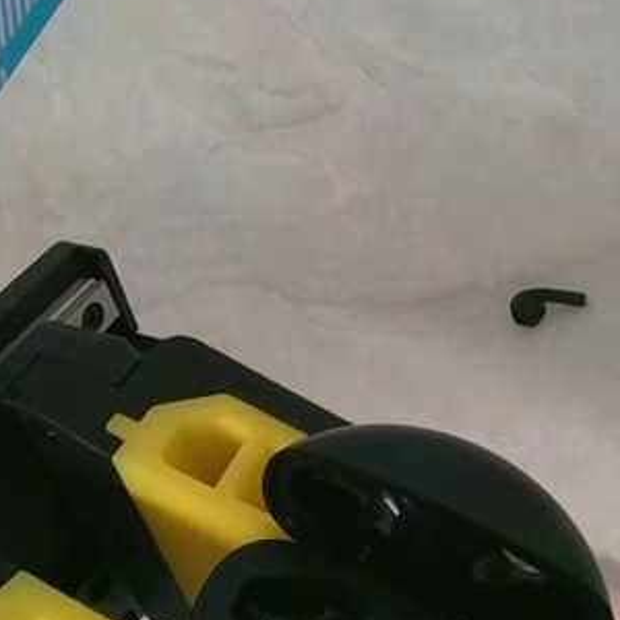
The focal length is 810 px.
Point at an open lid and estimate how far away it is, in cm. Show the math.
Location: (441, 519)
Endpoints: (296, 446), (607, 605)
Size in pixels = √((607 − 296)² + (605 − 446)²) = 349 px
Actual size ≈ 4.2 cm
Distance = focal length × actual size / size in pixels = 810 × 4.2 / 349 = 9.7 cm
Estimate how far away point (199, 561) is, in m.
0.12
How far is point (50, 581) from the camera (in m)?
0.14
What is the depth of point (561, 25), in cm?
42.1
